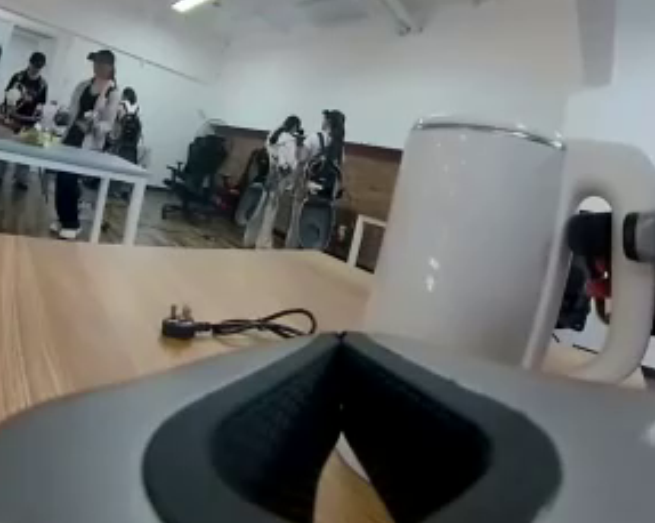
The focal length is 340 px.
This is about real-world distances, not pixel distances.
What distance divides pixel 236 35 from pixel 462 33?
4.33 m

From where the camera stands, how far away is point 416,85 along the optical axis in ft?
11.18

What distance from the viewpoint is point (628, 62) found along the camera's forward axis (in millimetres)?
2032

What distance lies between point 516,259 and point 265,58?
230.00 inches

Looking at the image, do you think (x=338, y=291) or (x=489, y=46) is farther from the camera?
(x=489, y=46)

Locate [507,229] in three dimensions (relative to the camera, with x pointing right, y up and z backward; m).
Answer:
(0.111, 0.016, -0.199)

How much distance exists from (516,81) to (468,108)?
55.7 centimetres

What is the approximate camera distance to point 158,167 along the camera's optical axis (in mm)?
5645

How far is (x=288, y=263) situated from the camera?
0.85 meters

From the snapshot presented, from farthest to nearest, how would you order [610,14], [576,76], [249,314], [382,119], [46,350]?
[382,119] > [576,76] > [610,14] > [249,314] > [46,350]

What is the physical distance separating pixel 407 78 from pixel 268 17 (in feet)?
9.20

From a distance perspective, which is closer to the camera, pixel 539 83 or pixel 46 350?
pixel 46 350

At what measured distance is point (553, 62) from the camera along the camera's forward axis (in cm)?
248.3

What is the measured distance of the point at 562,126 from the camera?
2.53 m

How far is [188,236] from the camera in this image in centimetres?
376.6

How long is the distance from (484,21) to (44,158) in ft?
13.08

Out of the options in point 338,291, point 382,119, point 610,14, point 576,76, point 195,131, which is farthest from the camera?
point 195,131

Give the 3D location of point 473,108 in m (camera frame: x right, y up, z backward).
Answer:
(1.493, 1.491, -3.047)

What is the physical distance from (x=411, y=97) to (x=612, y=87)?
2.06m

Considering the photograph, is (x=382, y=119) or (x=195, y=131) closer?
(x=382, y=119)

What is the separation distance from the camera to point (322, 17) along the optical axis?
4.07 m

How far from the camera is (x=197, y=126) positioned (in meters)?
5.82

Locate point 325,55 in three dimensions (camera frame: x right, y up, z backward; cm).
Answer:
(-5.0, 278.5, -412.2)
